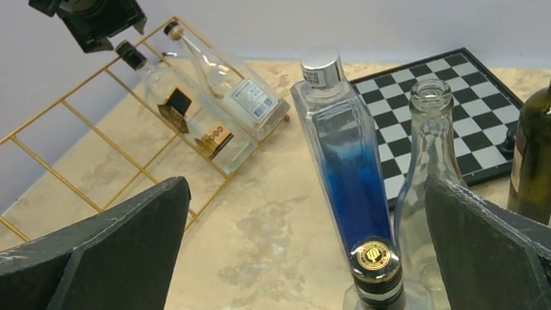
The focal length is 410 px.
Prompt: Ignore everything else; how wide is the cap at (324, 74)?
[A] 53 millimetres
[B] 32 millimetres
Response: B

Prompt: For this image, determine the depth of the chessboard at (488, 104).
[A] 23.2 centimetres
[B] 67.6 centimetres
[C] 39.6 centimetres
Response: B

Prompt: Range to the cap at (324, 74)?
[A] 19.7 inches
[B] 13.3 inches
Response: B

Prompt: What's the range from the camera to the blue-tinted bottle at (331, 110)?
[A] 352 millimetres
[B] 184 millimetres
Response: A

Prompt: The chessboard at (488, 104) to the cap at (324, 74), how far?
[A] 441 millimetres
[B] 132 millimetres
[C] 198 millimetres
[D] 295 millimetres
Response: A

